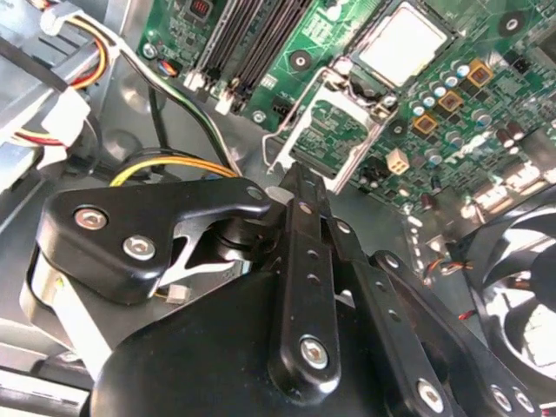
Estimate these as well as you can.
range offset the hinged socket load plate near (334, 130) behind the green motherboard near (486, 25) ... 5 cm
range offset the spot at pixel (188, 118) behind the cpu near (404, 43) ... 6 cm
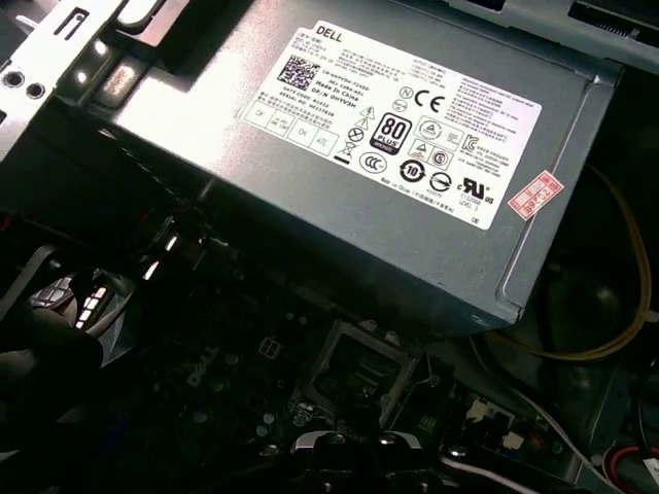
range offset the spot at pixel (172, 209) behind the small red sticker near (535, 197) ... 10 cm
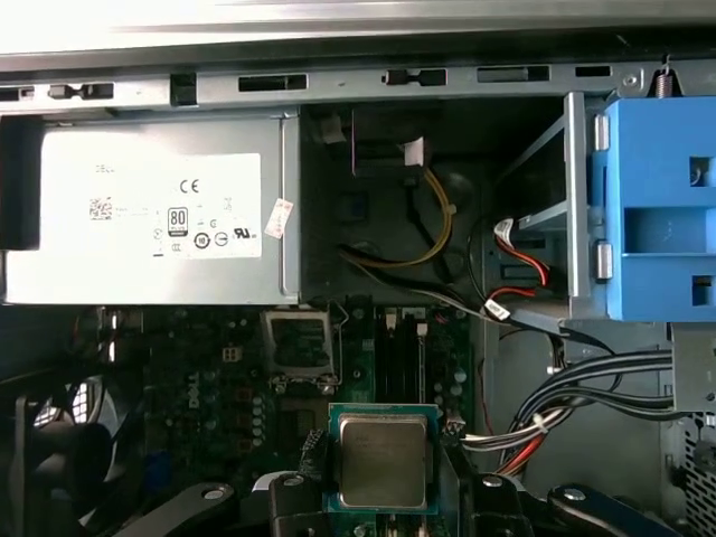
range offset the spot at pixel (506, 341) behind the spot at pixel (550, 26) ... 16 cm
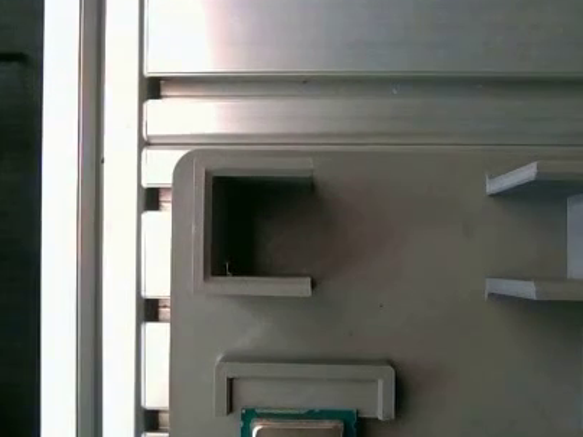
range offset the spot at pixel (139, 116) behind the spot at pixel (241, 179) ... 4 cm
